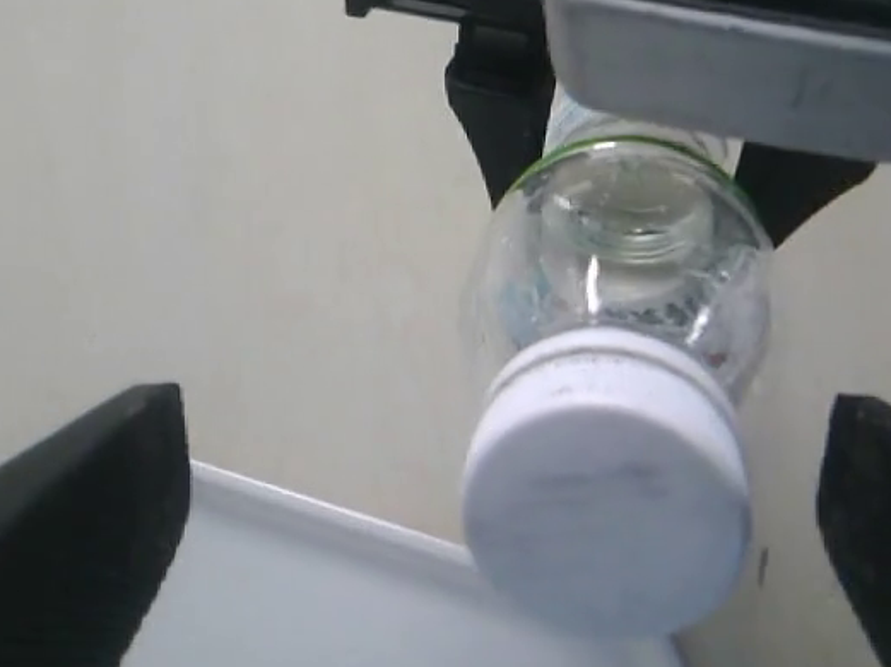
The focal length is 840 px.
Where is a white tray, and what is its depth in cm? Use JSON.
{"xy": [288, 582], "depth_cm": 35.4}
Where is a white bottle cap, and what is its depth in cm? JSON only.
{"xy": [606, 488], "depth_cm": 9.9}
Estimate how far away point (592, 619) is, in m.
0.106
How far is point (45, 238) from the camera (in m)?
0.370
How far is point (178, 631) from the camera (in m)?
0.357
